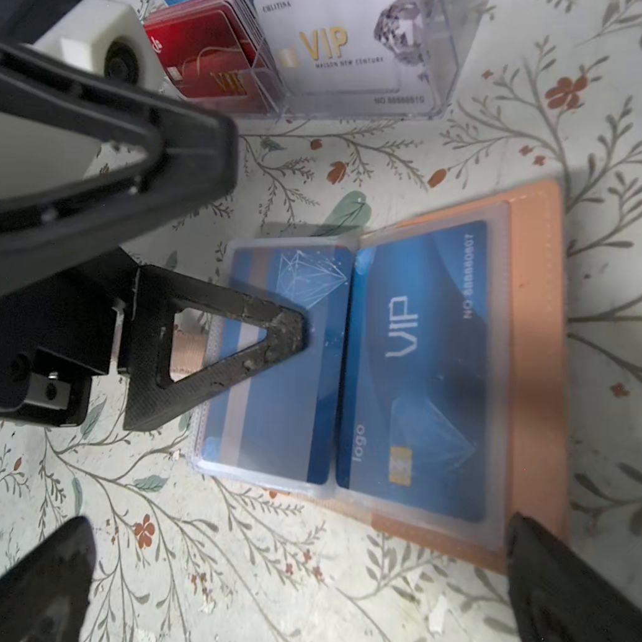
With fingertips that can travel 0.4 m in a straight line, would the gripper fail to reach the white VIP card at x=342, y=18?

no

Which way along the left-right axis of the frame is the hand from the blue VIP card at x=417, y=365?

left

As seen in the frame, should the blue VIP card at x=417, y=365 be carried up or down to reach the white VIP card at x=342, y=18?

up

